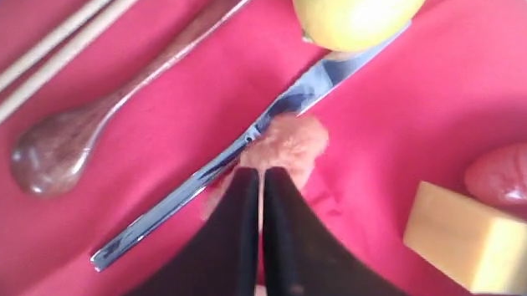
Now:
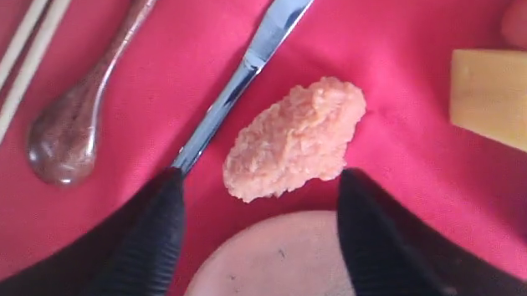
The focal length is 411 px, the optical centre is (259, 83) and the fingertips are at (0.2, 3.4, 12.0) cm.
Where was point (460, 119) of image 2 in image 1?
[412, 242]
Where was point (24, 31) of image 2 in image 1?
[51, 41]
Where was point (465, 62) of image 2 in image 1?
[429, 192]
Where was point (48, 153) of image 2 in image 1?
[36, 161]
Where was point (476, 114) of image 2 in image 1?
[426, 242]
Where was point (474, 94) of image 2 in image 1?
[429, 223]
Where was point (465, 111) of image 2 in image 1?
[418, 236]
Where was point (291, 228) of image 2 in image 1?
out of view
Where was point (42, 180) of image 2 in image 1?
[17, 182]
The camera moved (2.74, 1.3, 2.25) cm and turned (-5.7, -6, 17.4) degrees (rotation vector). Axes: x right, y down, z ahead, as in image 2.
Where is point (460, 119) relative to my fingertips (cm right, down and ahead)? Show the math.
Match in image 1: (412, 242)
Lens distortion: small
Without the rotation = (412, 242) rotated by (5.7, 6, -17.4) degrees = (494, 144)
Shift in x = 494 - 460 = 34 px
Pixels from centre = 494 - 259 = 235 px
Depth = (focal length * move right - pixels from centre * move ahead) / shift = (411 * 2.74 - 235 * 2.25) / 34 = (1126.14 - 528.75) / 34 = 597.39 / 34 = 17.6 cm
Right of the camera = (x - centre x) * depth / focal length = (460 - 259) * 17.6 / 411 = 8.6 cm
Down from the camera = (y - centre y) * depth / focal length = (119 - 83) * 17.6 / 411 = 1.5 cm
From the fingertips = (right, down, depth) - fingertips = (8.6, 1.5, 17.6) - (0.2, 3.4, 12.0) = (8.4, -1.9, 5.6) cm
Between the fingers? no
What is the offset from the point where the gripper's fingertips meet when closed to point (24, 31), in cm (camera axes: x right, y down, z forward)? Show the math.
Match in image 1: (51, 41)
Lens distortion: small
Without the rotation = (51, 41) rotated by (5.7, 6, -17.4) degrees = (92, 58)
Shift in x = 92 - 24 = 68 px
Pixels from centre = 92 - 259 = -167 px
Depth = (focal length * move right - pixels from centre * move ahead) / shift = (411 * 2.74 - (-167) * 2.25) / 68 = (1126.14 - (-375.75)) / 68 = 1501.89 / 68 = 22.1 cm
Right of the camera ≈ -12.4 cm
Down from the camera ≈ -2.8 cm
From the fingertips = (right, down, depth) - fingertips = (-12.4, -2.8, 22.1) - (0.2, 3.4, 12.0) = (-12.6, -6.2, 10.1) cm
Between the fingers? no
